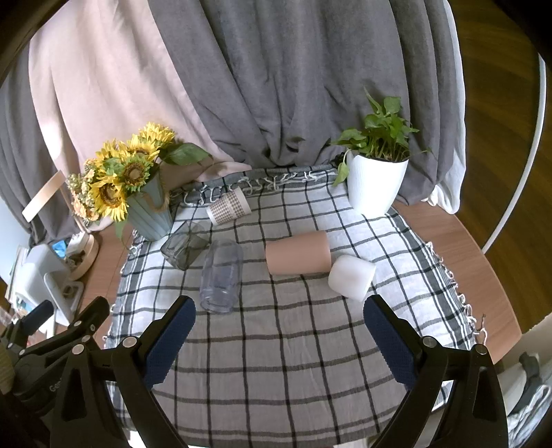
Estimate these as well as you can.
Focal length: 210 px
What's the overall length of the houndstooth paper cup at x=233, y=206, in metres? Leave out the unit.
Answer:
0.09
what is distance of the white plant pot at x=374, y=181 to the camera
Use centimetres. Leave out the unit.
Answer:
39
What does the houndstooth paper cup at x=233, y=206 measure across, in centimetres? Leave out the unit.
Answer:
6
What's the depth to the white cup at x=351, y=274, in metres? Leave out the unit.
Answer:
0.31
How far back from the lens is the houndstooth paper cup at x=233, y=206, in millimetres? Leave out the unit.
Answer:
473
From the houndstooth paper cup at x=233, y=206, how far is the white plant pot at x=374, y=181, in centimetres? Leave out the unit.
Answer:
31
